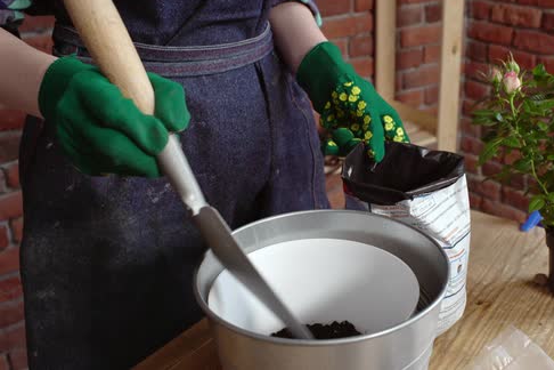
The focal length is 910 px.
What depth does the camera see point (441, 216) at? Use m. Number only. 1.044
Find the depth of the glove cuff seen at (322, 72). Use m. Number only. 1.242
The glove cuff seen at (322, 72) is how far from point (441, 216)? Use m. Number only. 0.307
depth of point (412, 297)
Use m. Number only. 0.961
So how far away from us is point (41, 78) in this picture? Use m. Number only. 1.044
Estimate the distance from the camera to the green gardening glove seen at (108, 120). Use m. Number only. 0.943
